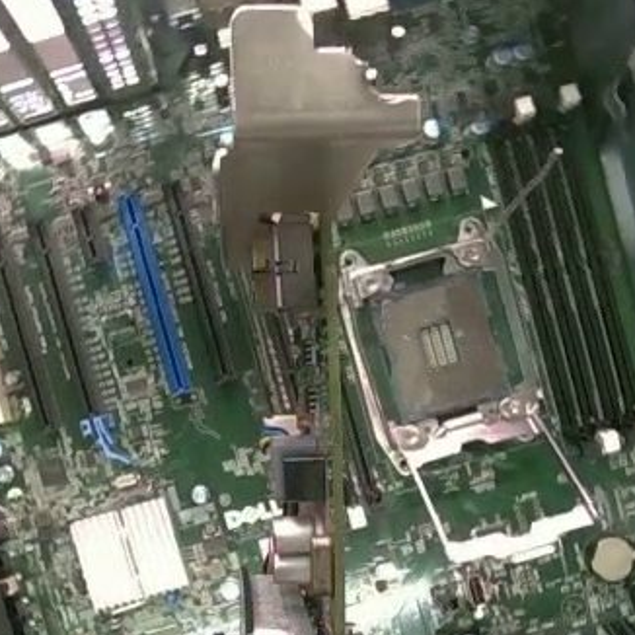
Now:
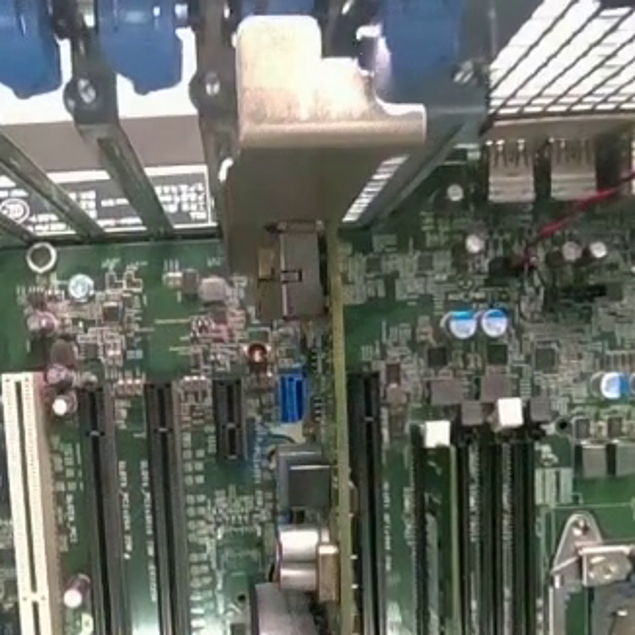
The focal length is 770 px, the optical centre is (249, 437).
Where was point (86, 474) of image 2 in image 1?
[3, 298]
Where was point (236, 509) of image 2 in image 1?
[111, 301]
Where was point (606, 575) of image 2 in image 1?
[375, 286]
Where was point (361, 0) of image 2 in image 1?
out of view
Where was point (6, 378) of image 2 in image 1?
out of view
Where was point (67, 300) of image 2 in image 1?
out of view
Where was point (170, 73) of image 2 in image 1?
out of view
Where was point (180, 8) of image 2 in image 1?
out of view
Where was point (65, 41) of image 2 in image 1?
out of view
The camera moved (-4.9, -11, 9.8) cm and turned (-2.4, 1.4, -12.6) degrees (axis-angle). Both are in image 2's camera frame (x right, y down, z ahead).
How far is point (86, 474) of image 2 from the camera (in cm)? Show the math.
In image 1: (3, 298)
Lens distortion: small
With the camera's turn undone = (3, 298) rotated by (2.4, -1.4, 12.6) degrees = (20, 210)
Shift in y = 210 - 474 = -264 px
Pixels from centre = 210 - 437 = -227 px
Depth = (focal length · move down - pixels from centre · move ahead) / shift = (770 · (-11) - (-227) · 9.8) / (-264) = (-8470 - (-2224.6)) / (-264) = -6245.4 / (-264) = 23.7 cm
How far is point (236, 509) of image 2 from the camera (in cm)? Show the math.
In image 1: (111, 301)
Lens distortion: small
With the camera's turn undone = (111, 301) rotated by (2.4, -1.4, 12.6) degrees = (127, 238)
Shift in y = 238 - 509 = -271 px
Pixels from centre = 238 - 437 = -199 px
Depth = (focal length · move down - pixels from centre · move ahead) / shift = (770 · (-11) - (-199) · 9.8) / (-271) = (-8470 - (-1950.2)) / (-271) = -6519.8 / (-271) = 24.1 cm
